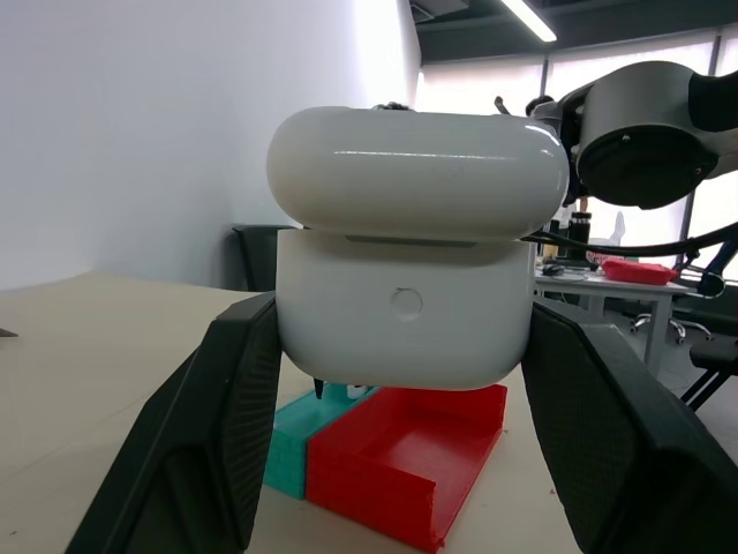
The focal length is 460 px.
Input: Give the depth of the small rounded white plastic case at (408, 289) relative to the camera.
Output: 86 millimetres
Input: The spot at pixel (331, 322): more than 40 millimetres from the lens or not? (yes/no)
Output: Yes
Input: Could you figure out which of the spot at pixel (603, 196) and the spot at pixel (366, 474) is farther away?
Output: The spot at pixel (603, 196)
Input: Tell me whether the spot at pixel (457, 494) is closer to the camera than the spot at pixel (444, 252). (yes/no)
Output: No
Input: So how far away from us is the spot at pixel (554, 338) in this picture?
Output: 83 millimetres
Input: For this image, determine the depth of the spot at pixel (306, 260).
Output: 86 millimetres
